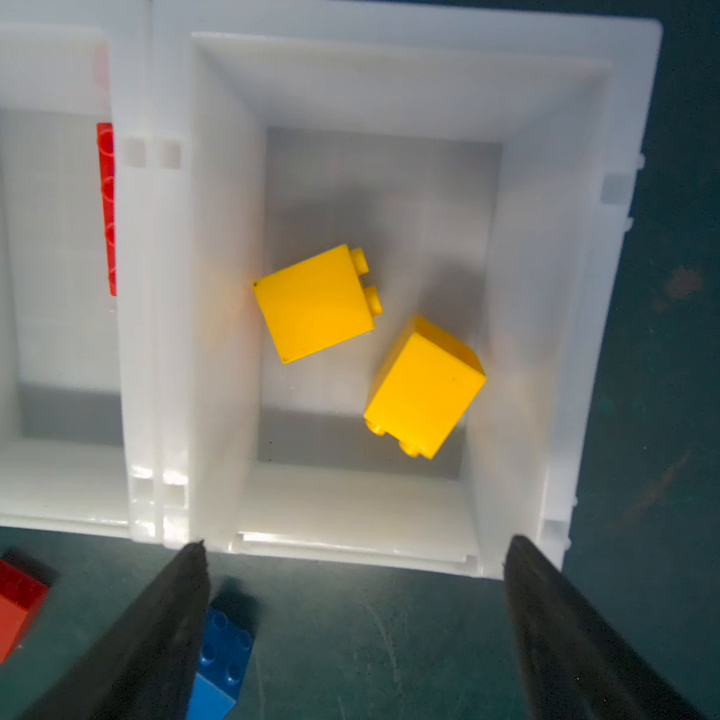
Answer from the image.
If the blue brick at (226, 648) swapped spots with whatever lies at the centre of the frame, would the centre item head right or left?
left
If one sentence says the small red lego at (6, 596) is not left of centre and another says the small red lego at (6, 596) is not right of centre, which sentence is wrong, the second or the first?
the first
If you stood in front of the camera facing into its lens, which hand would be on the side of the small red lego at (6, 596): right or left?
right
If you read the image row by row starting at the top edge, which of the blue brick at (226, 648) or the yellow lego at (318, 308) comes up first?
the yellow lego
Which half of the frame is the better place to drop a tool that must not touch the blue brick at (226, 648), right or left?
right
